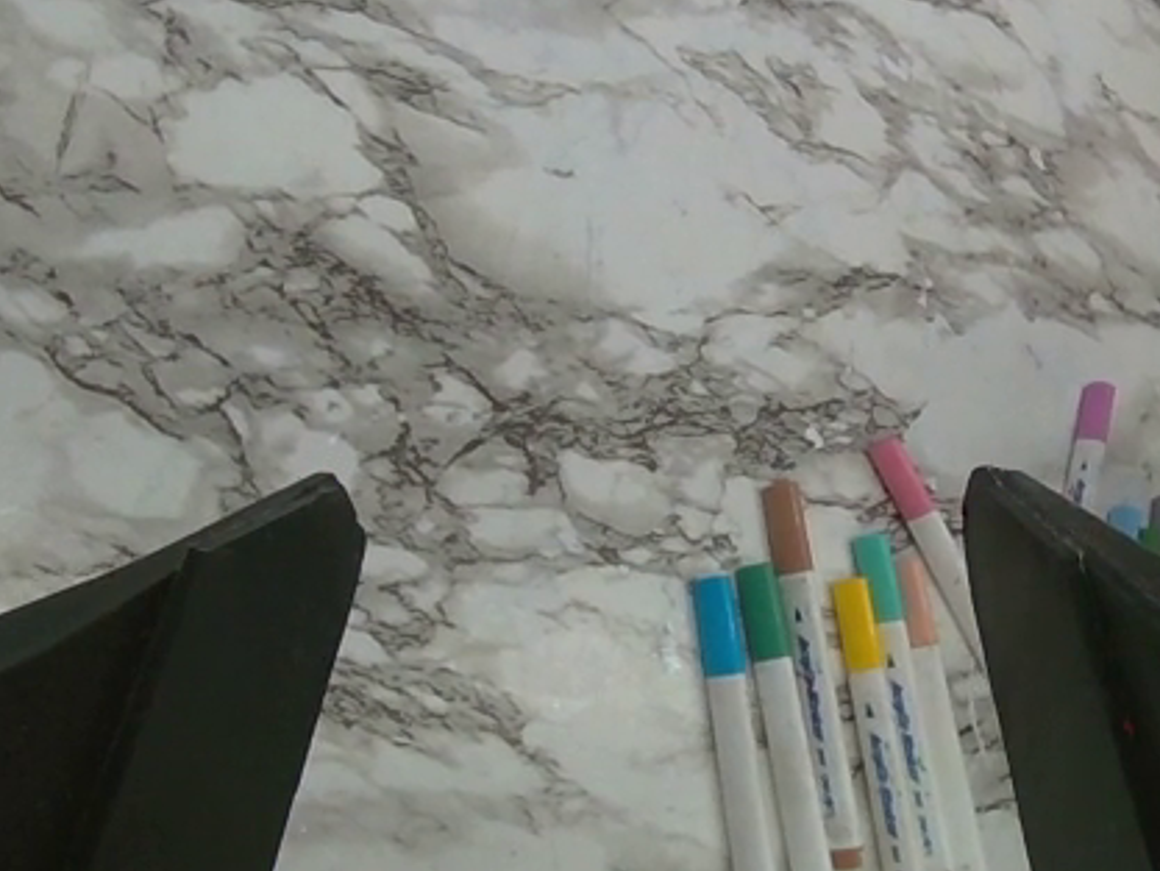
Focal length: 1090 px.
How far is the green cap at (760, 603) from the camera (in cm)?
34.4
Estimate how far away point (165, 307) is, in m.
0.288
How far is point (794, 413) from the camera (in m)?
0.388
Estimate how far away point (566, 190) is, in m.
0.365
